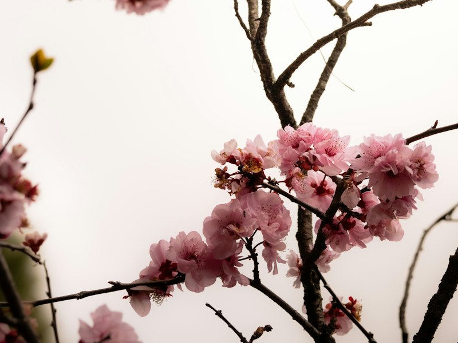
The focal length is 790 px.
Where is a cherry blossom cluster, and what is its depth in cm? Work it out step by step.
Position in the image: (312, 183)
Edge pixels: (129, 292), (430, 151)
Apparent size = sqrt((430 - 129)**2 + (292 - 151)**2) = 332 px
Actual size ~ 18.0 cm
Distance = focal length * actual size / apparent size = 790 * 18.0 / 332 = 42.8 cm
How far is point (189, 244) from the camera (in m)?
0.430
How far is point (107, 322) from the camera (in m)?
0.344
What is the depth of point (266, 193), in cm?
43.3
